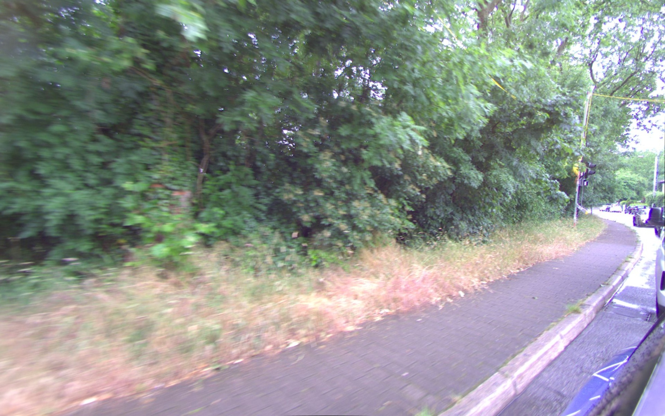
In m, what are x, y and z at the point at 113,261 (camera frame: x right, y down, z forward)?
(-2.50, 0.64, 4.00)

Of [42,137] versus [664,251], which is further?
[664,251]

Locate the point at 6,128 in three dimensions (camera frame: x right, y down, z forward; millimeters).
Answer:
(-3004, -678, 3206)

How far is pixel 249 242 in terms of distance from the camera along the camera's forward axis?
3894mm

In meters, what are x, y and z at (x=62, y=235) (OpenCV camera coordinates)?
(-2.81, 0.33, 3.64)

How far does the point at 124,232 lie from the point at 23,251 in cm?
246

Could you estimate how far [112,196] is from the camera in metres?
3.79

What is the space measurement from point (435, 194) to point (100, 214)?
7.01 m

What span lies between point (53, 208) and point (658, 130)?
3307 centimetres

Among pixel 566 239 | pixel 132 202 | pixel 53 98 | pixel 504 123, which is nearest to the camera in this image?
pixel 53 98

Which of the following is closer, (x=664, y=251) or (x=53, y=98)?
(x=53, y=98)

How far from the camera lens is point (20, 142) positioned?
10.2 ft

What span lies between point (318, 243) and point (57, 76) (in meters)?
3.64

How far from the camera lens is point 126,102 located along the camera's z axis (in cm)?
421

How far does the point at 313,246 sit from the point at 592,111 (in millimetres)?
16458

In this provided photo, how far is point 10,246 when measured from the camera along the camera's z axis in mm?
5149

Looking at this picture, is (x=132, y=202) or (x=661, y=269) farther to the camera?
(x=661, y=269)

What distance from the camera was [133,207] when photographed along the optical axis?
4026mm

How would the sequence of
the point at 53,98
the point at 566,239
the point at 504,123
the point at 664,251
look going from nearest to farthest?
the point at 53,98 → the point at 664,251 → the point at 504,123 → the point at 566,239

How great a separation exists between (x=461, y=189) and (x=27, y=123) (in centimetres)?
883

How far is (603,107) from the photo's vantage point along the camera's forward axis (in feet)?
54.0

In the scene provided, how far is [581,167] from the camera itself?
1279 centimetres

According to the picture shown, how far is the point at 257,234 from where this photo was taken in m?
4.68
